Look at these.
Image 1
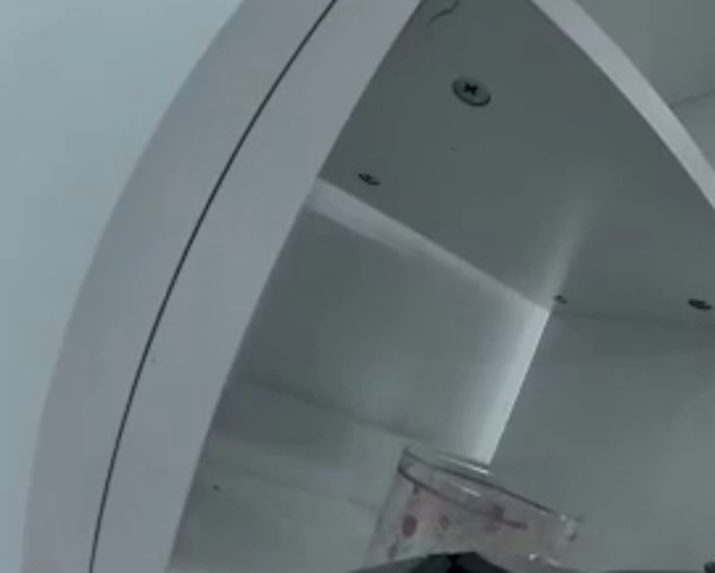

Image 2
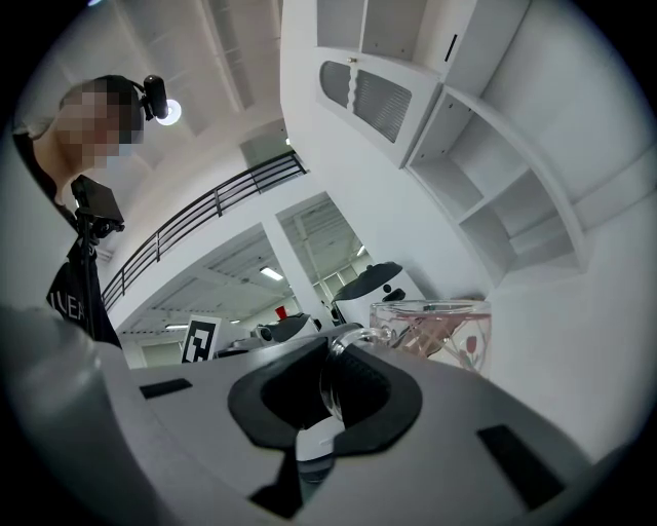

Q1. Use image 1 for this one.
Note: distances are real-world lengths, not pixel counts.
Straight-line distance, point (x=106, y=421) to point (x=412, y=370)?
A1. approx 302 millimetres

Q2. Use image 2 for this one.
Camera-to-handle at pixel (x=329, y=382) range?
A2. The depth is 95 millimetres.

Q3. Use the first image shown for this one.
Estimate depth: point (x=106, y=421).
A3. Around 70 millimetres.

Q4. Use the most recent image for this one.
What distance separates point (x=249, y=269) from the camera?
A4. Approximately 3342 millimetres.

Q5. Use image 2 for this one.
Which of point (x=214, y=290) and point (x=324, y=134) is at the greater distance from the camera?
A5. It would be point (x=214, y=290).

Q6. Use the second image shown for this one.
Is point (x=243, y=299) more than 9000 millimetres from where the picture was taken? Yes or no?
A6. No.

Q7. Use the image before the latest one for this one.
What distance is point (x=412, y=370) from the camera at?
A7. It's 351 millimetres away.

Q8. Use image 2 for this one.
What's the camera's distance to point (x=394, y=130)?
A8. I'd say 388 millimetres.

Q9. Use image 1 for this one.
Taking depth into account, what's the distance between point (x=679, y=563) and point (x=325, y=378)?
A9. About 291 millimetres, straight-line.

